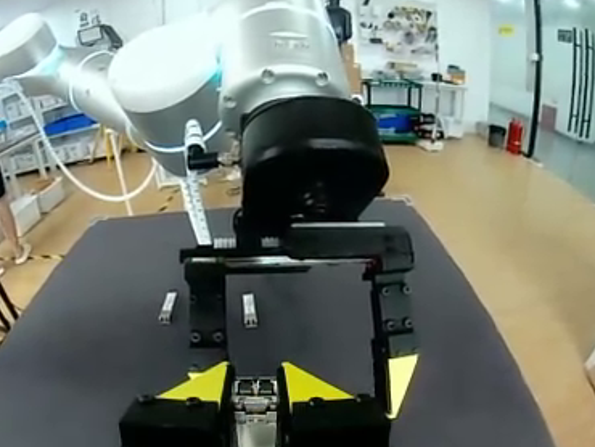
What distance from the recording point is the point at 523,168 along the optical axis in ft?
10.178

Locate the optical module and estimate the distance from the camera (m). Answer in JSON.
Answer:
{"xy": [254, 405], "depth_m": 0.104}

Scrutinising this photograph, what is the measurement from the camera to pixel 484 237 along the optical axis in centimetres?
192.8

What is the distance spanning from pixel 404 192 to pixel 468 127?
8.302 feet

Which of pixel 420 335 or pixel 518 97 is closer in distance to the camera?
pixel 420 335

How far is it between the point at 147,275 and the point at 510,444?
524mm

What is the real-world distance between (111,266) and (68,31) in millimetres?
4618

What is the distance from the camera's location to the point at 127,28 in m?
3.303

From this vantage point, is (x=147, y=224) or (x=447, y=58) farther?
(x=447, y=58)

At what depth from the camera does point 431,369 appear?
0.317m

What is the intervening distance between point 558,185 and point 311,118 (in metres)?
3.694

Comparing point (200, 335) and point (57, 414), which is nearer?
point (200, 335)

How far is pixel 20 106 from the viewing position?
3353 millimetres

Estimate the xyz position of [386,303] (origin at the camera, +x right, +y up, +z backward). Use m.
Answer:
(0.049, -0.043, -0.179)

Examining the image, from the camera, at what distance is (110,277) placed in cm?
48.0

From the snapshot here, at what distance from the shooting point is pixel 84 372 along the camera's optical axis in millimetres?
314

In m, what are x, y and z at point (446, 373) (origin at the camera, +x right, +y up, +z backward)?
(0.160, -0.155, -0.309)

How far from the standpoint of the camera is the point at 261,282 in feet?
1.520
